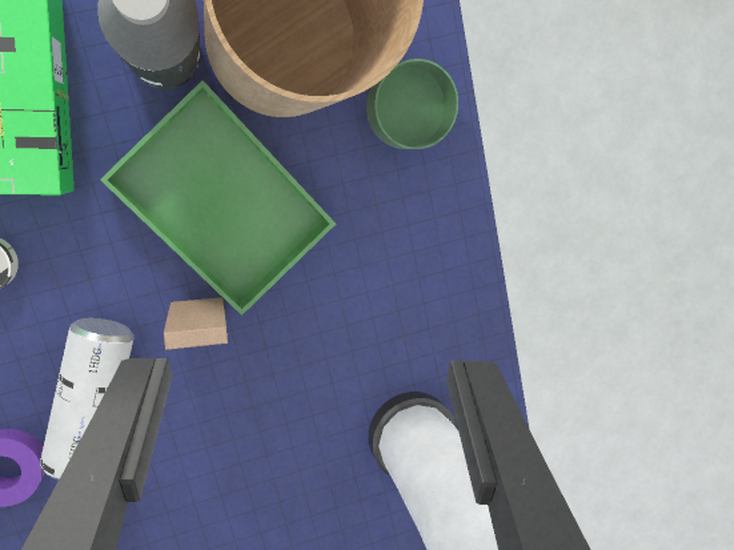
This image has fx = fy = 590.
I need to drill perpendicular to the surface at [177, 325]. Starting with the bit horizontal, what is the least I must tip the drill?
approximately 1°
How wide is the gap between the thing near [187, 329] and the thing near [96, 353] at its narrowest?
approximately 3.3 cm
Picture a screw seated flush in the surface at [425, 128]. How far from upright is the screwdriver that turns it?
approximately 1°
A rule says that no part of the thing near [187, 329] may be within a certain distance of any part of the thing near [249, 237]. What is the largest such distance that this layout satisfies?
approximately 0.5 cm
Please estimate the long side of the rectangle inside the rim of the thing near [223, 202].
approximately 15.5 cm
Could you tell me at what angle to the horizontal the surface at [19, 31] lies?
approximately 0°
